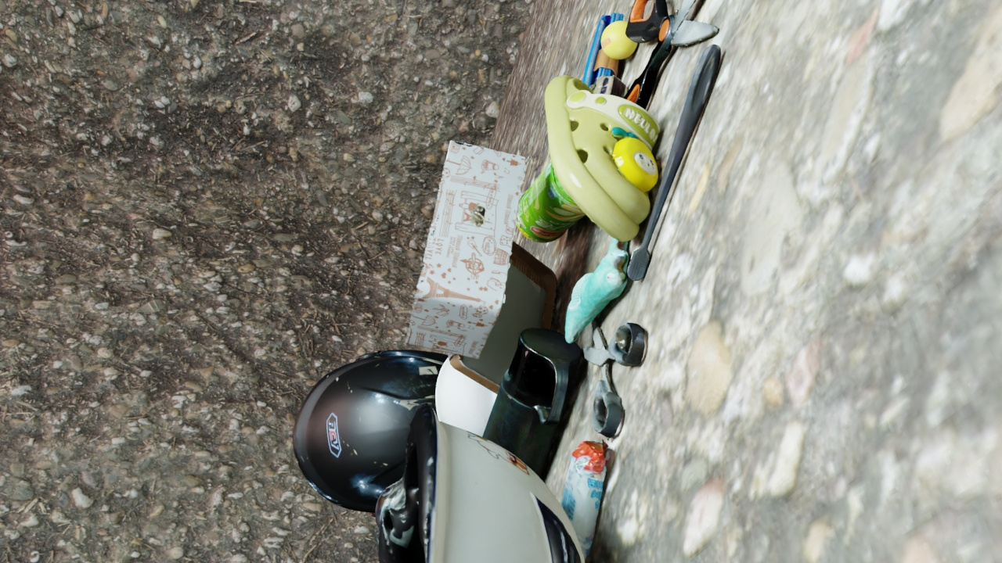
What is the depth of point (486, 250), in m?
0.68
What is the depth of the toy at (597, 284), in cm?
62.1
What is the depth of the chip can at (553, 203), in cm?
78.9
